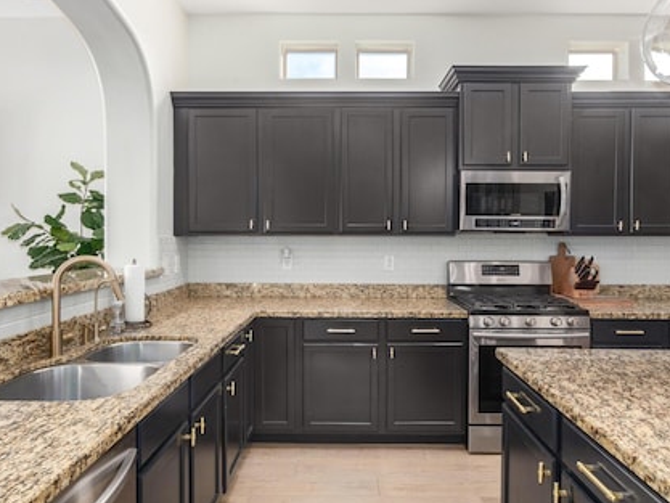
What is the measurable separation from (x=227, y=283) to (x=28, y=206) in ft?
5.57

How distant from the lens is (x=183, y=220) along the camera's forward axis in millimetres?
3709

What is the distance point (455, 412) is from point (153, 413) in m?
2.32

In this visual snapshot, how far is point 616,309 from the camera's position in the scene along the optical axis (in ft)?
11.2

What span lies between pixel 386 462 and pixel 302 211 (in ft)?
5.85

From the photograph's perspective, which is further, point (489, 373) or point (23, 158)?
point (23, 158)

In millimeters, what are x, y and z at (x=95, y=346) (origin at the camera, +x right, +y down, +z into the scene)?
(-1076, 424, 2301)

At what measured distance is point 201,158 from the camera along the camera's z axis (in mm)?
3687

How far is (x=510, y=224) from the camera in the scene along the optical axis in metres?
3.56

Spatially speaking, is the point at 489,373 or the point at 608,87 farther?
the point at 608,87

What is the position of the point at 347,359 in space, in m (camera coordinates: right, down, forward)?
(0.09, 0.73, 3.44)

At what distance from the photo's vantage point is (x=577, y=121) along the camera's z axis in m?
3.61

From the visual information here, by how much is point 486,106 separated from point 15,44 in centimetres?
369

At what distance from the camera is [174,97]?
11.9 feet

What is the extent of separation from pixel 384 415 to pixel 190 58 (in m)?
3.10

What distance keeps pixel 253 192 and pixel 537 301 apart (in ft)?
7.24

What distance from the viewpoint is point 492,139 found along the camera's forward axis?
11.6 feet

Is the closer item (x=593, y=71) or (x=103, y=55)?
(x=103, y=55)

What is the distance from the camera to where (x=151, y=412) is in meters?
1.64

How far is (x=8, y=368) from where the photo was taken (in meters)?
1.91

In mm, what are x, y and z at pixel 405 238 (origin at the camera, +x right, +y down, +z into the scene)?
(563, -107, 3999)
